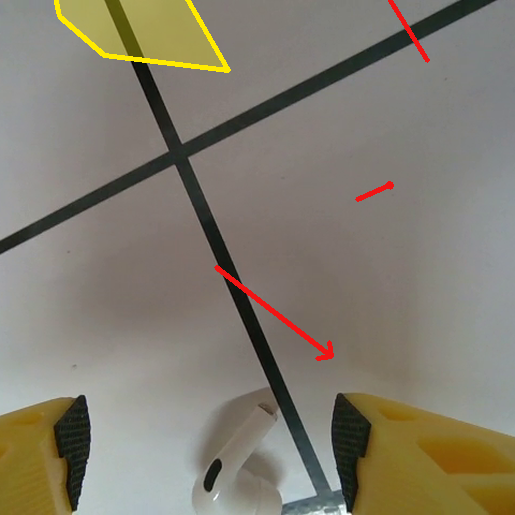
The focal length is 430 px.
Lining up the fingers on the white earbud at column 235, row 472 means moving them 0.3 inches right and 1.1 inches down.
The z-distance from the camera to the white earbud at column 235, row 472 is 4.4 inches.
